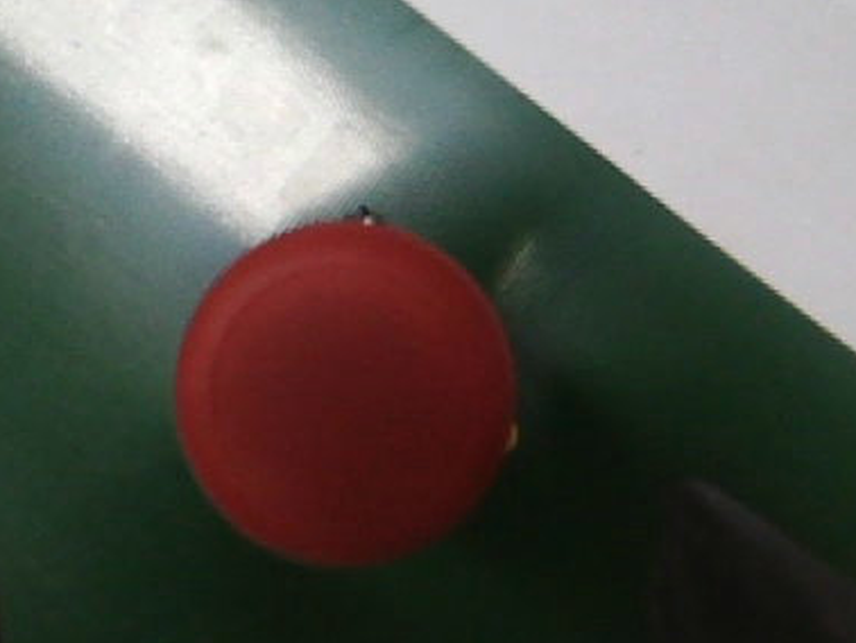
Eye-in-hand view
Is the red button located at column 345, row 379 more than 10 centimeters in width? No.
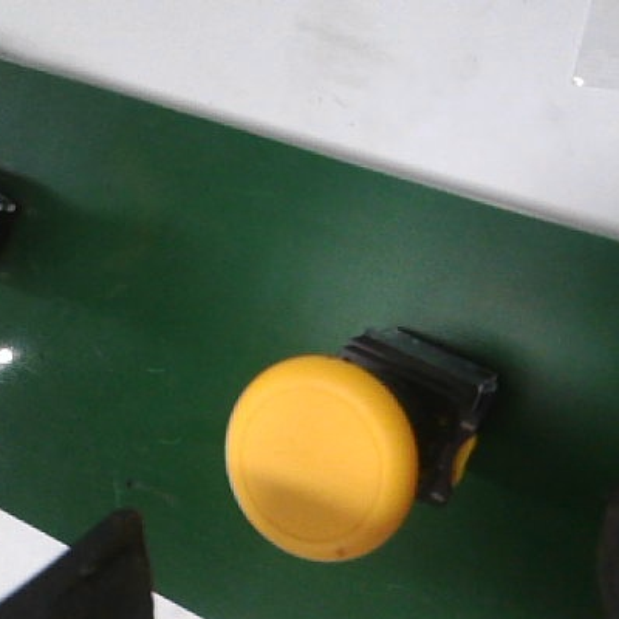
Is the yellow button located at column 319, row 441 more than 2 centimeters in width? Yes.
